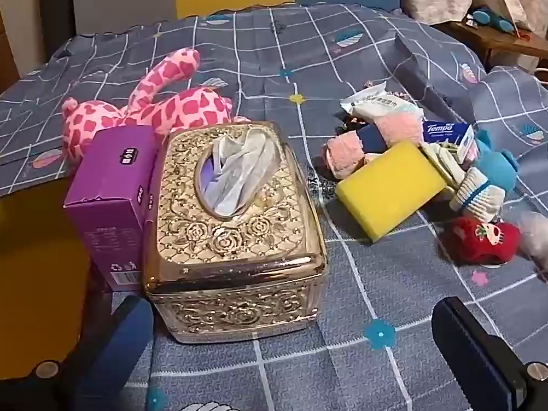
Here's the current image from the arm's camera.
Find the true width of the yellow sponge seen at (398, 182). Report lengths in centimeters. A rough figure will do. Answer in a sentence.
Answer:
A gripper closing on the yellow sponge seen at (398, 182) needs an opening of about 7 cm.
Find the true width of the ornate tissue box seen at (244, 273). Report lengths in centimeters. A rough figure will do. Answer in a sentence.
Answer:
A gripper closing on the ornate tissue box seen at (244, 273) needs an opening of about 11 cm.
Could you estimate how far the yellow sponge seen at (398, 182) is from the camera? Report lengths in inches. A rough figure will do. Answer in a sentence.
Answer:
Looking through the camera, the yellow sponge seen at (398, 182) is about 13 in away.
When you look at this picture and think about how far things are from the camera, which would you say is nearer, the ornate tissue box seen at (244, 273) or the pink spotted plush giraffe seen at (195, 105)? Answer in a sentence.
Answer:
Between the pink spotted plush giraffe seen at (195, 105) and the ornate tissue box seen at (244, 273), the nearer to the camera turns out to be the ornate tissue box.
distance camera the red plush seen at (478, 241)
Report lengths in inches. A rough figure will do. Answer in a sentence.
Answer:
Relative to the camera, the red plush seen at (478, 241) sits at a depth of 11 in.
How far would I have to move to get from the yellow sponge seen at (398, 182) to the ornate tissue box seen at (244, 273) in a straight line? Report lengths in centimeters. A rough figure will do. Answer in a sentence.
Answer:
The vector from the yellow sponge seen at (398, 182) to the ornate tissue box seen at (244, 273) has a length of 20 cm.
